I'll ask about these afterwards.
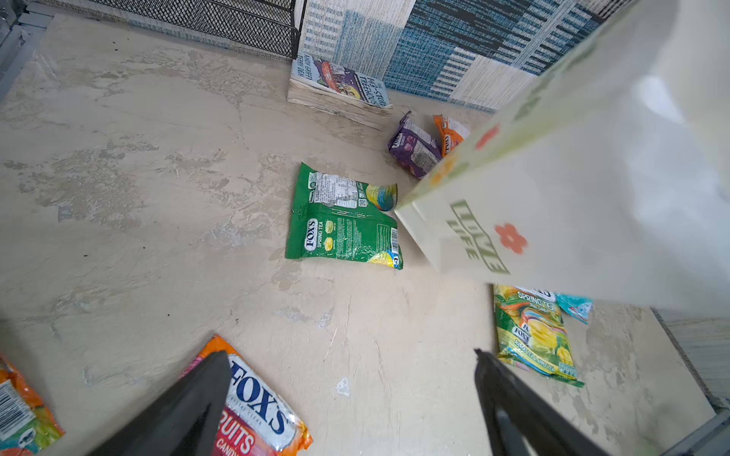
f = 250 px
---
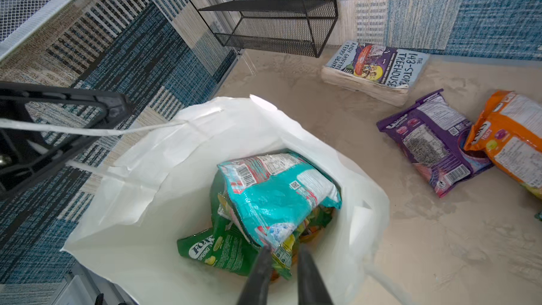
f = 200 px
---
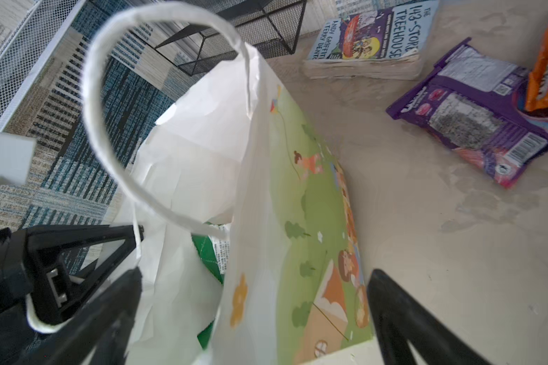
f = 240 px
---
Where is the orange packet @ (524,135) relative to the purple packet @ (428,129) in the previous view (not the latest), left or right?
right
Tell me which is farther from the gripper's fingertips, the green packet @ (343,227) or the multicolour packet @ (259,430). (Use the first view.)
green packet
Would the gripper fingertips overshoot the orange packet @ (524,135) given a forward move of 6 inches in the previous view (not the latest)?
No
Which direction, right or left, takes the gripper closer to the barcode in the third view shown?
right
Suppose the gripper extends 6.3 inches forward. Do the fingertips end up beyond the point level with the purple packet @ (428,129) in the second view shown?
No
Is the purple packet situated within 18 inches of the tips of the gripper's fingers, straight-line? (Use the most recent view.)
Yes
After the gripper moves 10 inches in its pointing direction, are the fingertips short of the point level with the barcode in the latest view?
No
